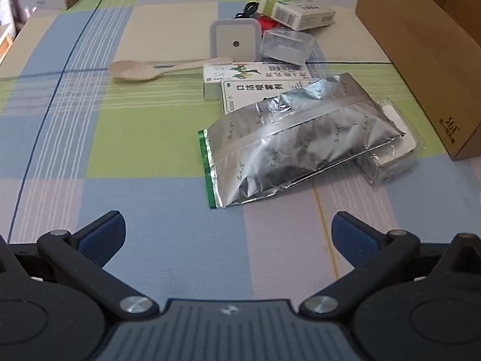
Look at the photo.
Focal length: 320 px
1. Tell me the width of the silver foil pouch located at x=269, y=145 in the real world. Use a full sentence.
The real-world width of the silver foil pouch located at x=269, y=145 is close to 8 cm.
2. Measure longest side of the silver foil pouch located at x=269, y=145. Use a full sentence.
The longest visible dimension of the silver foil pouch located at x=269, y=145 is 17 cm.
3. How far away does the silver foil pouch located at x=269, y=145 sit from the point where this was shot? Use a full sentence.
The silver foil pouch located at x=269, y=145 lies at roughly 27 cm from the camera.
